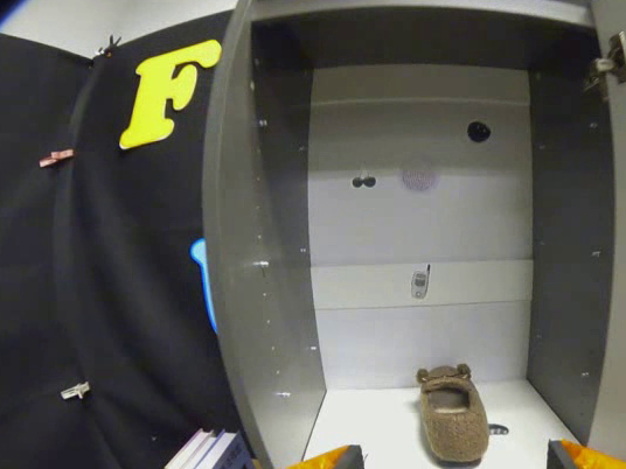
Q1. What depth does the camera see the cabinet floor at <368, 436> at? Use a full sentence.
A1. The camera depth at the cabinet floor at <368, 436> is 41.3 cm.

Q2. Is distance camera to the brown shoe at <452, 415> smaller than 70 cm? (yes/no)
A2. Yes.

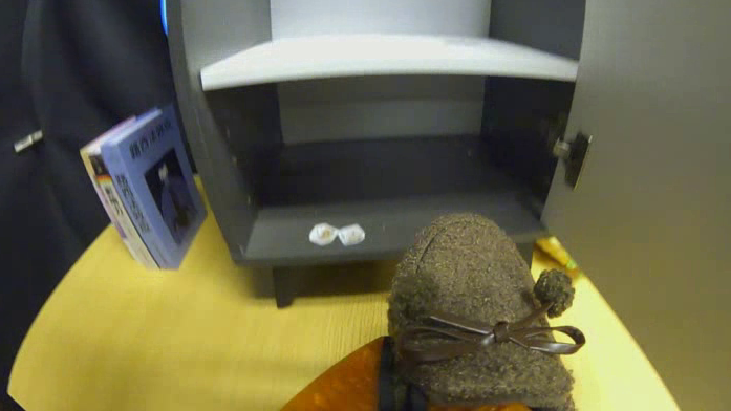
Q3. What depth does the camera see the dark bottom shelf at <377, 226> at? Use a full sentence.
A3. The camera depth at the dark bottom shelf at <377, 226> is 35.9 cm.

Q4. Is distance camera to the fuzzy brown shoe at <476, 311> smaller than 30 cm? (yes/no)
A4. Yes.

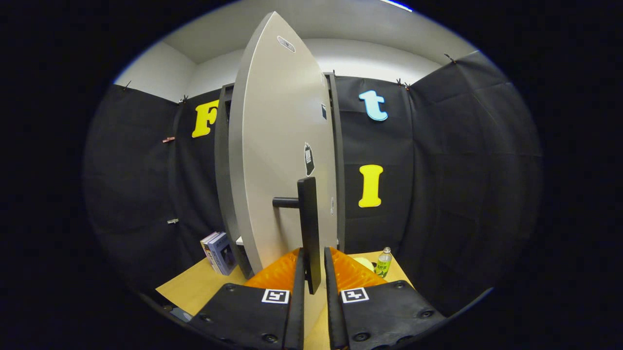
Q5. What depth does the camera see the surface at <425, 170> at? Use a full sentence.
A5. The camera depth at the surface at <425, 170> is 94.8 cm.

Q6. Is distance camera to the surface at <372, 90> smaller than 50 cm? (yes/no)
A6. No.

